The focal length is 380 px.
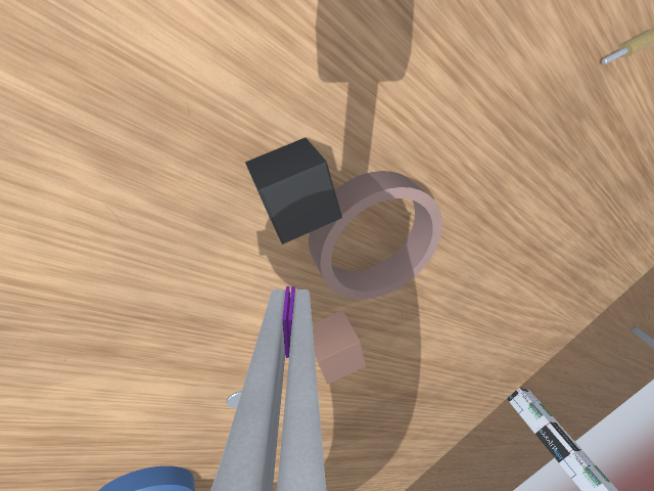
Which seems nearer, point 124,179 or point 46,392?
point 124,179

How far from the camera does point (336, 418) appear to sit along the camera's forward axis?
419mm

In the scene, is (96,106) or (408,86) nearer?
(96,106)

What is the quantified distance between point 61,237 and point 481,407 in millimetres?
554

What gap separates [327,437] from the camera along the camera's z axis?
0.436 m

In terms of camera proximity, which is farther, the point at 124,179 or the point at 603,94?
the point at 603,94

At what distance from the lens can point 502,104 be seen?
25.7 cm

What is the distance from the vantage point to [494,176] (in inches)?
11.51

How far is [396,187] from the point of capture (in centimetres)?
23.4

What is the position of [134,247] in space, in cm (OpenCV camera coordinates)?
(-11.1, 0.1, 22.1)

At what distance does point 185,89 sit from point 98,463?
315 mm

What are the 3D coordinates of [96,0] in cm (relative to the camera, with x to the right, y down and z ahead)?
(-9.3, -9.9, 15.5)

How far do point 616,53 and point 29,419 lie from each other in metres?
0.474

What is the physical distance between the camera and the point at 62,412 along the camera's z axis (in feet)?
0.899

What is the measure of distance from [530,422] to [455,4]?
267.4cm

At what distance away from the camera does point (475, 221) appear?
31.5 centimetres

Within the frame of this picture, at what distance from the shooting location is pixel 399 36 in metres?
0.206
